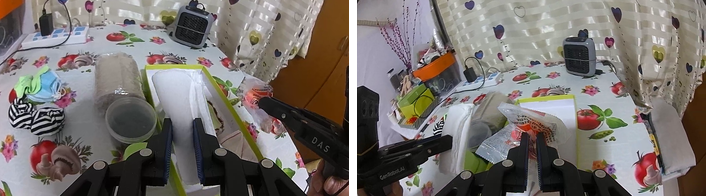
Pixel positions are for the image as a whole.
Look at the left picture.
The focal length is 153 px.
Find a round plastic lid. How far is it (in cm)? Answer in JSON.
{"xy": [131, 119], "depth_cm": 18.9}
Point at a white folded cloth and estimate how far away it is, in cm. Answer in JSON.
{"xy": [179, 94], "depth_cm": 12.7}
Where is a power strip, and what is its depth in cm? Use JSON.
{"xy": [55, 36], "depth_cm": 33.3}
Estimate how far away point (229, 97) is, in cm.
36.7
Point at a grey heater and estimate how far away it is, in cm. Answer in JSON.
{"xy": [192, 27], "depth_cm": 47.1}
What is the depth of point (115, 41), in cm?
43.1
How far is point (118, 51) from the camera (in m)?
0.39
